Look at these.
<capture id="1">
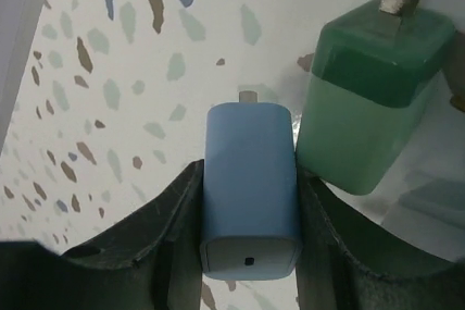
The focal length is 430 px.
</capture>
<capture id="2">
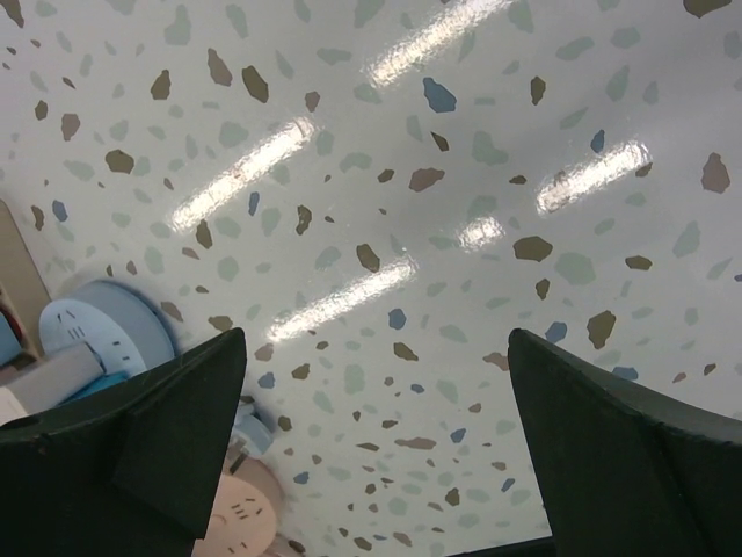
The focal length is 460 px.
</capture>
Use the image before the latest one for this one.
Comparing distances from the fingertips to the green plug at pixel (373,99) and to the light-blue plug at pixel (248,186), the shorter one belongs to the light-blue plug.
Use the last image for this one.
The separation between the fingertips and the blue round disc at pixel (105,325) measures 25.4 cm.
